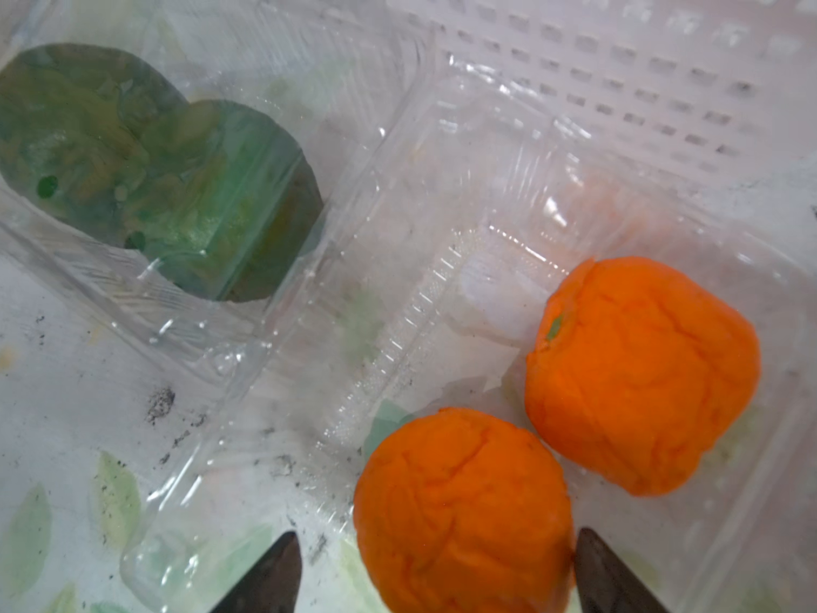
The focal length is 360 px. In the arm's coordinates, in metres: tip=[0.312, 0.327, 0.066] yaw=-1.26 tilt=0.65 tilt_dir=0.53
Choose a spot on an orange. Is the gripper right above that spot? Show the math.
Orange: at (463, 519)
Where the gripper would land: (437, 544)
Gap right in the picture ≈ 0.007 m
Gap up in the picture ≈ 0.006 m
Picture right, in the arm's axes = (cos(yaw), sin(yaw)) = (cos(-1.26), sin(-1.26)) = (0.306, -0.952)
Picture up, in the arm's axes = (-sin(yaw), cos(yaw)) = (0.952, 0.306)
Move = gap right × picture right + gap up × picture up = 0.007 × (0.306, -0.952) + 0.006 × (0.952, 0.306) = (0.008, -0.005) m
Goal = tip + move = (0.312, 0.327) + (0.008, -0.005) = (0.320, 0.322) m
Distance to move = √(0.008² + (-0.005)²) = 0.009 m
Lined up (within 0.02 m)? 0.009 < 0.02, so yes
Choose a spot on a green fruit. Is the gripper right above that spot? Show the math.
Green fruit: at (78, 100)
Where the gripper would land: (437, 544)
Gap right in the picture ≈ -0.130 m
Gap up in the picture ≈ 0.133 m
Picture right, in the arm's axes = (cos(yaw), sin(yaw)) = (cos(-1.26), sin(-1.26)) = (0.306, -0.952)
Picture up, in the arm's axes = (-sin(yaw), cos(yaw)) = (0.952, 0.306)
Move = gap right × picture right + gap up × picture up = -0.130 × (0.306, -0.952) + 0.133 × (0.952, 0.306) = (0.087, 0.164) m
Goal = tip + move = (0.312, 0.327) + (0.087, 0.164) = (0.399, 0.491) m
Distance to move = √(0.087² + 0.164²) = 0.186 m
Lined up (within 0.02 m)? 0.186 ≥ 0.02, so no
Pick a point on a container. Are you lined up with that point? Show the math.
Container: at (323, 66)
Where the gripper would land: (437, 544)
Gap right in the picture ≈ -0.071 m
Gap up in the picture ≈ 0.197 m
Picture right, in the arm's axes = (cos(yaw), sin(yaw)) = (cos(-1.26), sin(-1.26)) = (0.306, -0.952)
Picture up, in the arm's axes = (-sin(yaw), cos(yaw)) = (0.952, 0.306)
Move = gap right × picture right + gap up × picture up = -0.071 × (0.306, -0.952) + 0.197 × (0.952, 0.306) = (0.166, 0.128) m
Goal = tip + move = (0.312, 0.327) + (0.166, 0.128) = (0.478, 0.455) m
Distance to move = √(0.166² + 0.128²) = 0.210 m
Lined up (within 0.02 m)? 0.210 ≥ 0.02, so no
